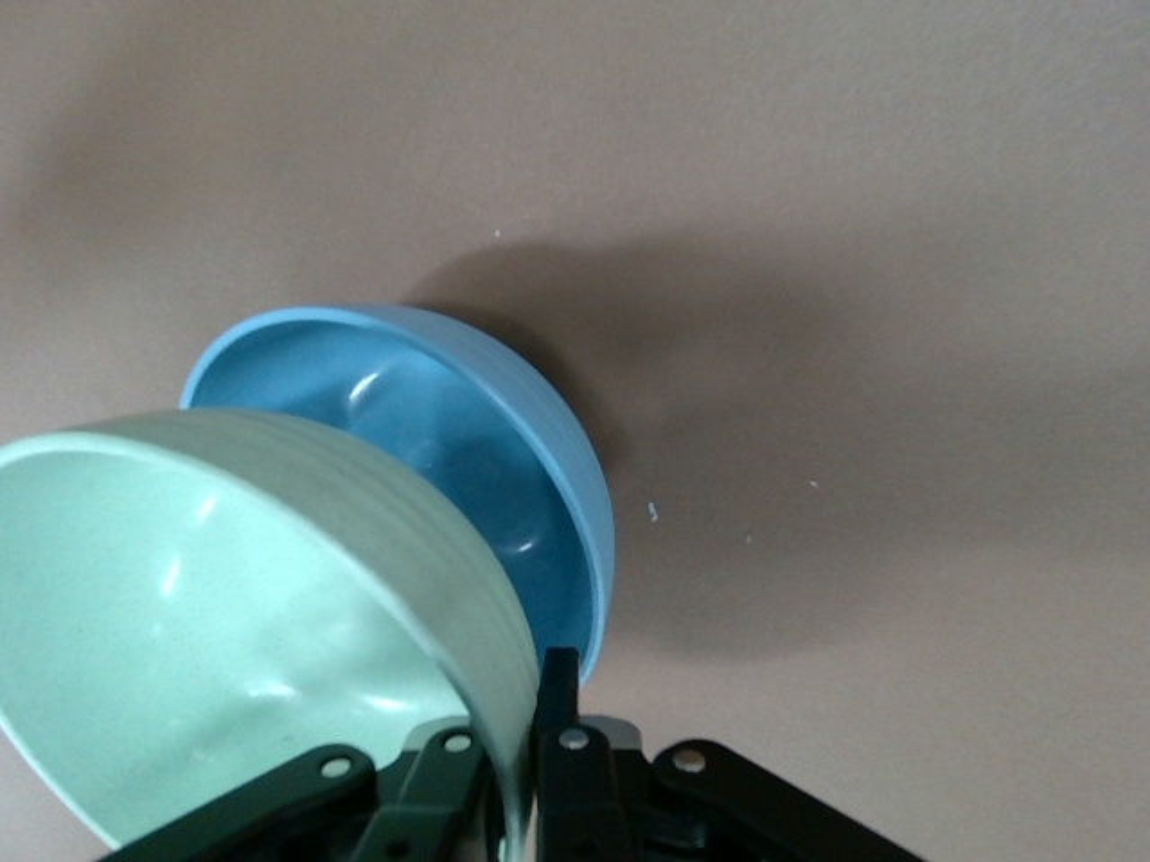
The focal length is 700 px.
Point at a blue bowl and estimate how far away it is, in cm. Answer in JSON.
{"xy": [450, 467], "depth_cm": 21.4}
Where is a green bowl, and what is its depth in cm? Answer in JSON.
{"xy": [234, 611], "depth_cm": 17.5}
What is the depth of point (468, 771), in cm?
10.9
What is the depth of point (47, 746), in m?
0.147
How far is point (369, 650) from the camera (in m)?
0.181
